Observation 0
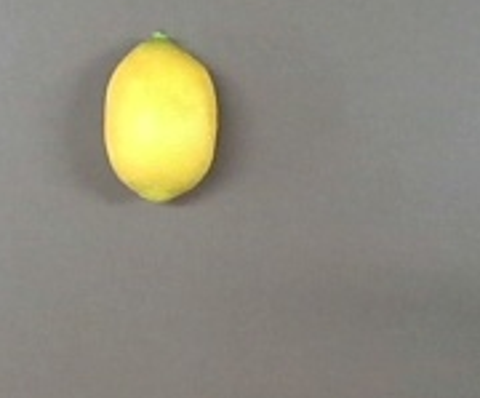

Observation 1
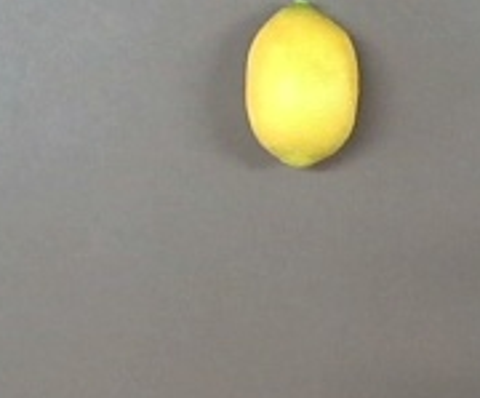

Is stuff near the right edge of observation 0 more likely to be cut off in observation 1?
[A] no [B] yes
B
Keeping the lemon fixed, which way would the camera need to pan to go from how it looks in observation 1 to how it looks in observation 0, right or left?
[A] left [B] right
B
